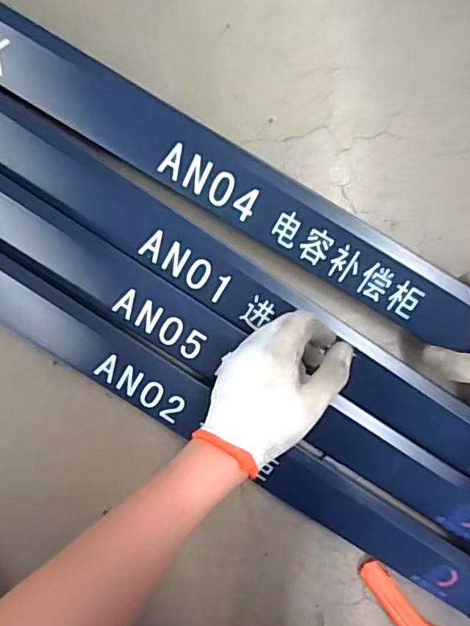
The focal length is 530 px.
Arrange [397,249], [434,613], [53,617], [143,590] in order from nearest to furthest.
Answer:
[53,617] → [143,590] → [397,249] → [434,613]

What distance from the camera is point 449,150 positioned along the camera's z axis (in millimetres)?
571

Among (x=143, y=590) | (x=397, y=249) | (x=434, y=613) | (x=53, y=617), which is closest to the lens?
(x=53, y=617)

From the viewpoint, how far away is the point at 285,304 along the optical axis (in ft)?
1.71

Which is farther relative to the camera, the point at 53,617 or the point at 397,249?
the point at 397,249

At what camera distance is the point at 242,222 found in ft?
1.70

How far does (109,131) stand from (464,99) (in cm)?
34.5

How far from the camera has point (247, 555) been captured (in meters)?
0.55

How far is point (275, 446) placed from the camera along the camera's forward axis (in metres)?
0.43

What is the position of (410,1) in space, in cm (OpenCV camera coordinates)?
(16.5, -28.5, 57.4)

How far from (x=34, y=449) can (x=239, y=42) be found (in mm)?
451

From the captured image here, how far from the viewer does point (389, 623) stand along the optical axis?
1.796 feet

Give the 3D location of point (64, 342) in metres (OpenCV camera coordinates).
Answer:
(-0.175, 0.034, 0.536)

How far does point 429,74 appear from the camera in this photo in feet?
1.88

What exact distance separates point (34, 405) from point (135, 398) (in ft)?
0.38

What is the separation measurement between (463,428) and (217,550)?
29.1 centimetres

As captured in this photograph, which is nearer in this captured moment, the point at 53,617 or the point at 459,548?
the point at 53,617

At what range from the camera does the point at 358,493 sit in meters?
0.53

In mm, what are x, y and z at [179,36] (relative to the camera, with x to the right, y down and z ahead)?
(-54, -252, 558)

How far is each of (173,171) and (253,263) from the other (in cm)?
11.0

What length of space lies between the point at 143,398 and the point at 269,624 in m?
0.30

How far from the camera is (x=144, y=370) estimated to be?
518 mm

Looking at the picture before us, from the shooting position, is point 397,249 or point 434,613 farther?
point 434,613
